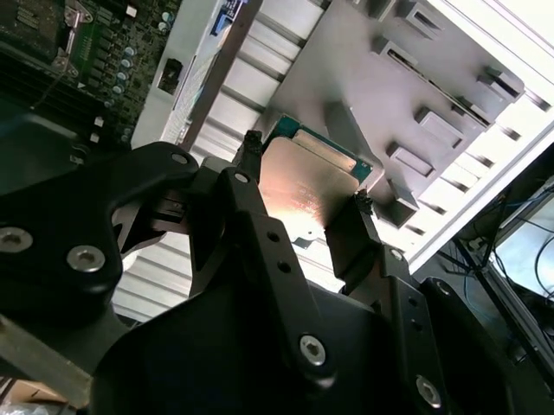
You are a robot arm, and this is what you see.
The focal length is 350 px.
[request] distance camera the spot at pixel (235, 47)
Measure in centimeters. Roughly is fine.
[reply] 33 cm.
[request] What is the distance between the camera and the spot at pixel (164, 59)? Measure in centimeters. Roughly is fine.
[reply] 19 cm.
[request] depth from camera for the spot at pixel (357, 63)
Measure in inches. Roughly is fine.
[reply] 14 in.
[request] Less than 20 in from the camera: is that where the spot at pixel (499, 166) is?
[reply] Yes.
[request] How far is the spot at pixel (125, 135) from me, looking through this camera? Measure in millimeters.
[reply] 365 mm.
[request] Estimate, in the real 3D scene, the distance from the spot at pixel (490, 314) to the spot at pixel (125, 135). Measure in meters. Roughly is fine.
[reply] 2.02 m.
